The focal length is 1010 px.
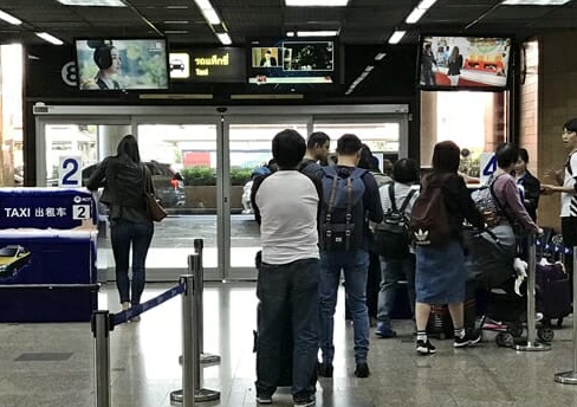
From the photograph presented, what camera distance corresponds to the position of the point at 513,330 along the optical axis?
825cm

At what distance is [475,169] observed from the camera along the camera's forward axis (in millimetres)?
13951

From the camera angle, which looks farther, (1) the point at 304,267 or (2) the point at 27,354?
(2) the point at 27,354

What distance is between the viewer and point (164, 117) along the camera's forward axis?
1381 centimetres

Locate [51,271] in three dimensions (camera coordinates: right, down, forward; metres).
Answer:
(-2.22, 0.64, 9.58)

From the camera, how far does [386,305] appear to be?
8742 millimetres

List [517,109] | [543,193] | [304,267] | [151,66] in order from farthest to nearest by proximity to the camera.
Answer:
[517,109]
[151,66]
[543,193]
[304,267]

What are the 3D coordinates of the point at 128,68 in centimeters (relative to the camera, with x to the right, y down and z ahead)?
(-184, -156, 1172)

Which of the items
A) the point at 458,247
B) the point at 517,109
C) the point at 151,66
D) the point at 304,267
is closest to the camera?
the point at 304,267

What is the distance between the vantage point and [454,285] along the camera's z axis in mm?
7641

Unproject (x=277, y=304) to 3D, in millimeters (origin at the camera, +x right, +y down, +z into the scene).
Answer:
(-66, 597, 6005)

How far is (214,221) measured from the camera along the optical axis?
1404 centimetres

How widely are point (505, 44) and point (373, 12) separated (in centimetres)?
158

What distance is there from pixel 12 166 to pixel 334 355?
26.8ft

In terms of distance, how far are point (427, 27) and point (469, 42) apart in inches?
41.7

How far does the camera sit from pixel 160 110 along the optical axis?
13.8 meters

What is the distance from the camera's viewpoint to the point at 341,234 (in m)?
6.77

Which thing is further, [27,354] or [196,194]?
[196,194]

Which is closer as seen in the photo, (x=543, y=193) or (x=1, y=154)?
(x=543, y=193)

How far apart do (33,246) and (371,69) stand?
605cm

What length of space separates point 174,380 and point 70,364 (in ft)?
3.35

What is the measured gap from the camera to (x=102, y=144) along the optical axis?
46.3ft

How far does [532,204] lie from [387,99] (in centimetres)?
476
